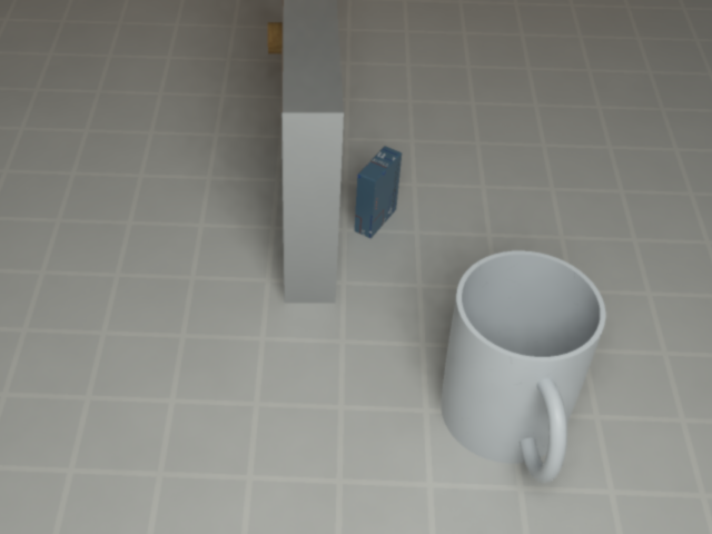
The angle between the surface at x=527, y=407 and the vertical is 1 deg.
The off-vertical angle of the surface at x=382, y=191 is 0 deg.
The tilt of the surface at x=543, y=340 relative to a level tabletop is 89 deg.
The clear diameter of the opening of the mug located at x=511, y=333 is 80 millimeters.
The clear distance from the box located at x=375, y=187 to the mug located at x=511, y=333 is 136 millimeters.
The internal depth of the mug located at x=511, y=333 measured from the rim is 104 millimeters.
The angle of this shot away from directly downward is 44 deg.
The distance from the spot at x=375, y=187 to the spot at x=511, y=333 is 150 millimeters.
